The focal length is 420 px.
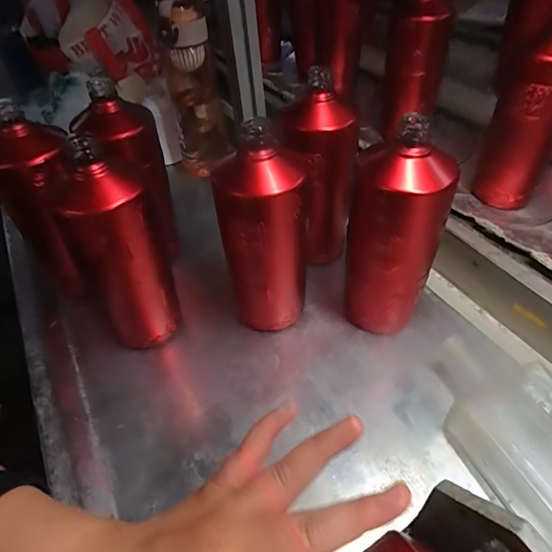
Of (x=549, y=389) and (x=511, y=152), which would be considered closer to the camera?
(x=549, y=389)

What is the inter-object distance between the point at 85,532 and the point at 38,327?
30.3 cm

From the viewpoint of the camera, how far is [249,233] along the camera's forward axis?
0.347 metres

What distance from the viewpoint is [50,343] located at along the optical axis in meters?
0.456

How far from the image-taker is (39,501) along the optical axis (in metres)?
0.244

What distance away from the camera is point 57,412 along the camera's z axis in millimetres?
392

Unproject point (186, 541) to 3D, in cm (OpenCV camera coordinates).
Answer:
(-4.3, 12.6, 20.0)

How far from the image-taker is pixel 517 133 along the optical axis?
1.625 ft

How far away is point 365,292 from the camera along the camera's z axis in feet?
1.401

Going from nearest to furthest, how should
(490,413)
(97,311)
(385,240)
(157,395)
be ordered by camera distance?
(490,413)
(385,240)
(157,395)
(97,311)

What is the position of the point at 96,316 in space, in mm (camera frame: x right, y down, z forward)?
(-199, 45, 468)

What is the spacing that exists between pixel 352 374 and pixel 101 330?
271mm

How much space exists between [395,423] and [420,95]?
1.596 ft

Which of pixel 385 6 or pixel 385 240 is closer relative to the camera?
pixel 385 240

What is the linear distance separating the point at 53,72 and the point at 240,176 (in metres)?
0.532

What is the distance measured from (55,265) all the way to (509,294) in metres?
0.507

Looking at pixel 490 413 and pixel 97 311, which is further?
pixel 97 311

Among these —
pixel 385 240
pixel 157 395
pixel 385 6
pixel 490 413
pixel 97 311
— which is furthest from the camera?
pixel 385 6

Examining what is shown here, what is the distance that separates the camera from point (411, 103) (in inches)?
25.63

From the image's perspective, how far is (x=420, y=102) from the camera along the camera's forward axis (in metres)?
0.642

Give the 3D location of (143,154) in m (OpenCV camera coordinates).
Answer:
(-0.127, -0.117, 0.406)

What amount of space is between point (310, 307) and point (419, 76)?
39.7 centimetres

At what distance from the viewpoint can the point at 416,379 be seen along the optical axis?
0.401 m
